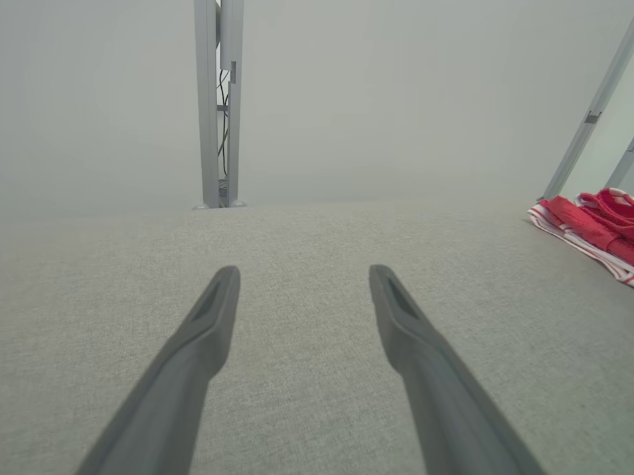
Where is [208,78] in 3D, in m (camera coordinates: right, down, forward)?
(-0.182, -0.267, 0.551)

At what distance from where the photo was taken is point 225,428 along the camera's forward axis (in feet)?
0.51

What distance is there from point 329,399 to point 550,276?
0.909 ft

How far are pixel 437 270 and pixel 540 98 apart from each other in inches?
31.37

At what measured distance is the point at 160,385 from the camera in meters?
0.06

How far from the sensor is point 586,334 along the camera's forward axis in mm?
255

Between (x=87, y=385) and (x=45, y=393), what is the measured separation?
0.063 feet

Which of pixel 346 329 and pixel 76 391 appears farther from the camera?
pixel 346 329

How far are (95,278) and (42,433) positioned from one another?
0.392 feet

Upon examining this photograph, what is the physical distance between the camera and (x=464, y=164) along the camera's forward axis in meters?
0.86

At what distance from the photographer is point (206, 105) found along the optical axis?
1.871ft

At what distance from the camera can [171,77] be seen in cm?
52.5

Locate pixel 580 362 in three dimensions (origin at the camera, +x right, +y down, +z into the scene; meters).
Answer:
(0.190, 0.090, 0.228)

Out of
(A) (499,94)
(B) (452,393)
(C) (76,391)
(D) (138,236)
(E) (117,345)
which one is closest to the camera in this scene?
(B) (452,393)

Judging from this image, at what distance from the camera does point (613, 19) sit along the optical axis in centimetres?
78.5

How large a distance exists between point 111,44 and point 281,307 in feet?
1.63

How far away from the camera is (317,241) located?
0.32 metres

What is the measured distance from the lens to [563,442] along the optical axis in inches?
6.88

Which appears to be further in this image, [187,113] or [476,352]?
[187,113]

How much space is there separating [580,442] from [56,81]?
70.3 cm

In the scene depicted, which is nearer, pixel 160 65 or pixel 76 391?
pixel 76 391

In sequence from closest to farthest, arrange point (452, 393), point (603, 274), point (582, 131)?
point (452, 393) → point (603, 274) → point (582, 131)

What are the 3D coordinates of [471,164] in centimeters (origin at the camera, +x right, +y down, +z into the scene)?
(40.7, -19.1, 87.2)
